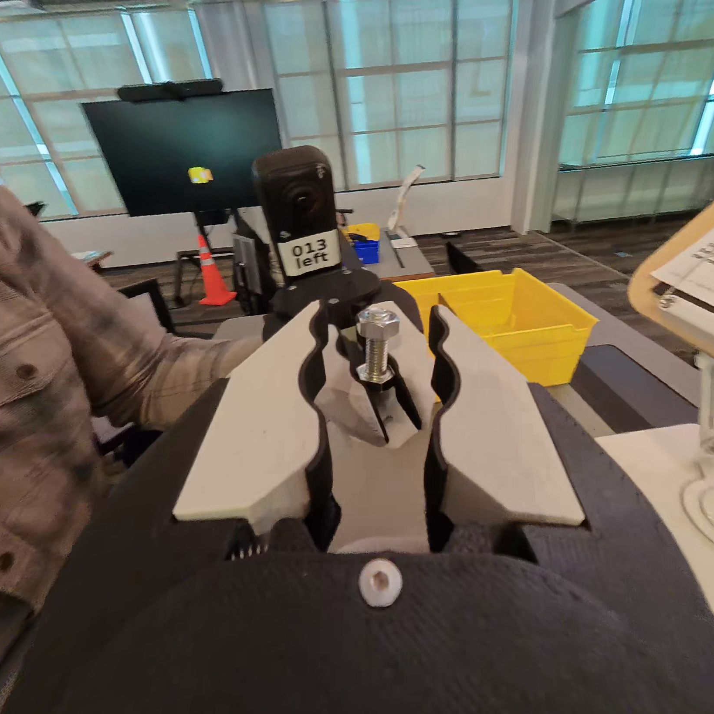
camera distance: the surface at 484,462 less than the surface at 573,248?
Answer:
yes
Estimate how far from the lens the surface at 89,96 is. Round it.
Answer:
It's 426 cm away.
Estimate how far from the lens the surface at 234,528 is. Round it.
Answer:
Around 6 cm.
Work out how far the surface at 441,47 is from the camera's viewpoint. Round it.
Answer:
That's 410 cm.
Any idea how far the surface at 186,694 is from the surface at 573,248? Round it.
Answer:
Estimated: 517 cm.
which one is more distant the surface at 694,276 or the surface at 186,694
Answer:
I'd go with the surface at 694,276.
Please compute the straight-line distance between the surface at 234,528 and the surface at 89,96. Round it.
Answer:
roughly 611 cm
